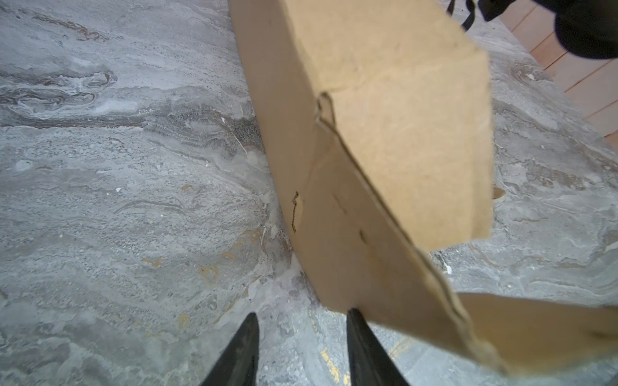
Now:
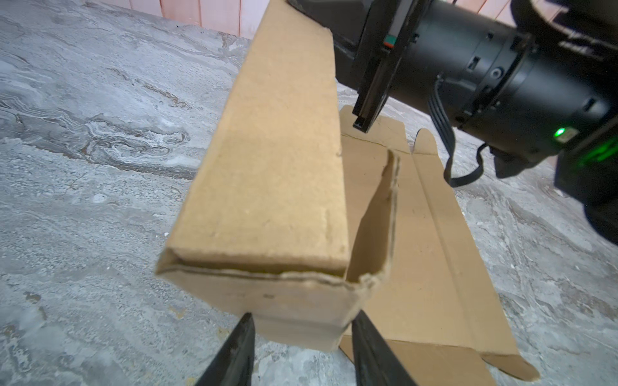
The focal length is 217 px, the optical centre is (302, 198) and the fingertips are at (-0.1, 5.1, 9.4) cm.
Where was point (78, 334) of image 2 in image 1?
[49, 303]
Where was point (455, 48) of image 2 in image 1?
out of view
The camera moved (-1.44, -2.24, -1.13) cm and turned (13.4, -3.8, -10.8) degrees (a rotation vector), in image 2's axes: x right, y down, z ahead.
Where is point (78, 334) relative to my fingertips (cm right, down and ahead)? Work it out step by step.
In image 1: (49, 303)
Lens distortion: small, but non-square pixels can throw off triangulation
Estimated depth ≈ 15.1 cm
Right of the camera ≈ -15.7 cm
Down from the camera ≈ 8.8 cm
Offset = (right, down, depth) - fingertips = (-15.7, 8.8, 15.1) - (-0.1, 5.1, 9.4) = (-15.6, 3.7, 5.7) cm
Would the fingertips close on that exact spot? no
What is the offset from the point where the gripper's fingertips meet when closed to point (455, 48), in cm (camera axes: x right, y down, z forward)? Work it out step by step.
In image 1: out of view, so can't triangulate
Estimated depth ≈ 12.3 cm
Right of the camera ≈ 8.7 cm
Down from the camera ≈ -8.0 cm
Offset = (right, down, depth) - fingertips = (8.7, -8.0, 12.3) - (-0.1, 5.1, 9.4) = (8.8, -13.1, 2.9) cm
Would the fingertips close on that exact spot? no
